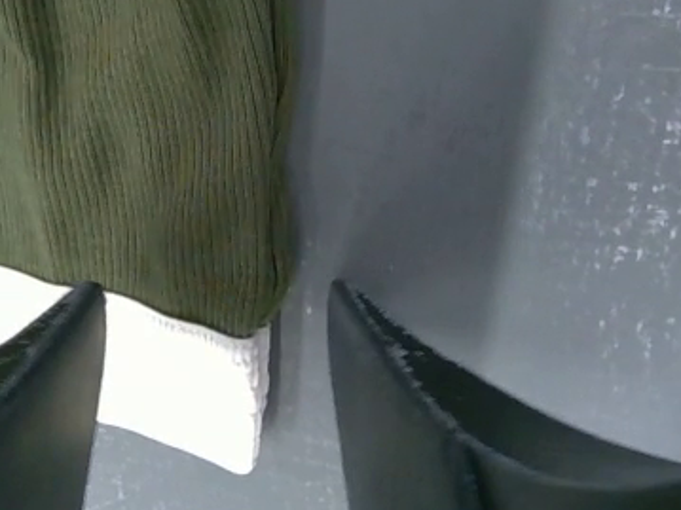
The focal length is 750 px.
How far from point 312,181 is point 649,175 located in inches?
2.28

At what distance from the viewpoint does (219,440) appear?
0.17 meters

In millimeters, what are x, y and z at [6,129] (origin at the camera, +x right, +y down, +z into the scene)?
(-68, -25, 143)

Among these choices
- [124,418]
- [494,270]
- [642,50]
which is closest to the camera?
[642,50]

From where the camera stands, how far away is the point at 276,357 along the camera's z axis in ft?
0.53

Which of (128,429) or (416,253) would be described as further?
(128,429)

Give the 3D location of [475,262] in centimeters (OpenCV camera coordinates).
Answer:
(2.5, 0.1, 14.4)

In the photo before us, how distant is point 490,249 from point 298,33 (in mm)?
53

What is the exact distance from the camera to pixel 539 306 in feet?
0.48

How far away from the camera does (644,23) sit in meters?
0.12

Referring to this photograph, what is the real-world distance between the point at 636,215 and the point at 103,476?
0.456ft

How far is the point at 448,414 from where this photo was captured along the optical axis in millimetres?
87

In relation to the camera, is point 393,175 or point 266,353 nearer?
point 393,175

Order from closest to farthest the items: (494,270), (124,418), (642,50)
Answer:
(642,50) → (494,270) → (124,418)

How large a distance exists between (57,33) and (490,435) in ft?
0.34

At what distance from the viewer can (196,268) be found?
149 millimetres

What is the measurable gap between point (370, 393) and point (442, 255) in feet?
0.14

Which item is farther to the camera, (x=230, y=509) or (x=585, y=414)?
(x=230, y=509)

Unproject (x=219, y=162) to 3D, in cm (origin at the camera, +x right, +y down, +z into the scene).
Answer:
(-2.3, -1.7, 13.8)

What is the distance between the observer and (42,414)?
0.296ft

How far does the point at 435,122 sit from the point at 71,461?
82 millimetres

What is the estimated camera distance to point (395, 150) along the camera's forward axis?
0.448 feet

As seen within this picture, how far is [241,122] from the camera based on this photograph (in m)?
0.13
